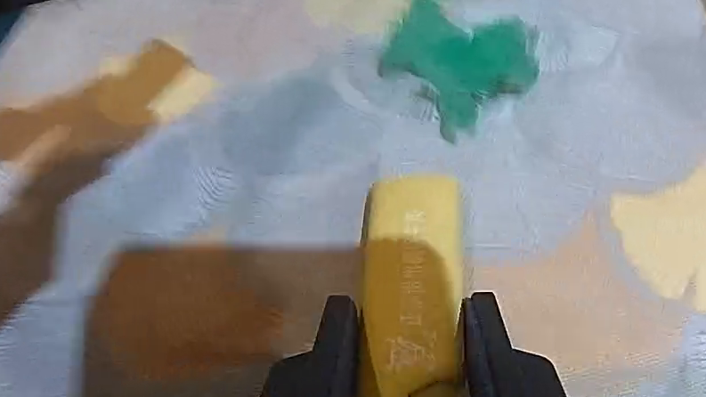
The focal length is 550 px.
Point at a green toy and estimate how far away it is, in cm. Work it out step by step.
Location: (459, 62)
Endpoints: (390, 30), (511, 94)
Apparent span = sqrt((511 - 390)^2 + (94 - 30)^2) = 137 px
Actual span: about 4.7 cm
Distance from the camera = focal length * actual span / apparent span = 550 * 4.7 / 137 = 18.9 cm
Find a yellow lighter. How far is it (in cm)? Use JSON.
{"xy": [413, 325], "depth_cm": 11.3}
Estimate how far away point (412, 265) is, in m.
0.121
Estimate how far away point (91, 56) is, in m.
0.202
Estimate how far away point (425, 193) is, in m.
0.135
